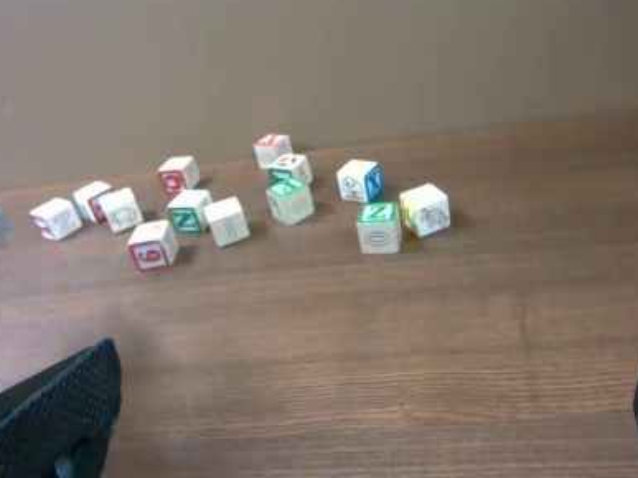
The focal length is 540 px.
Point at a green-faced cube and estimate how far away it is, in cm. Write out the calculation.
Location: (378, 224)
Opposite edges: (379, 203), (379, 253)
Apparent span = 253 - 203 = 50 px
Physical span ≈ 4.0 cm
Depth = focal length * physical span / apparent span = 540 * 4.0 / 50 = 43.2 cm
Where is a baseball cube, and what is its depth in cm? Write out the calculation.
Location: (422, 203)
Opposite edges: (417, 189), (433, 232)
Apparent span = sqrt((433 - 417)^2 + (232 - 189)^2) = 46 px
Physical span ≈ 3.8 cm
Depth = focal length * physical span / apparent span = 540 * 3.8 / 46 = 44.6 cm
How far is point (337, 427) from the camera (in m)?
0.30
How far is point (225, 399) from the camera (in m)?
0.32
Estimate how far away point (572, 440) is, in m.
0.27
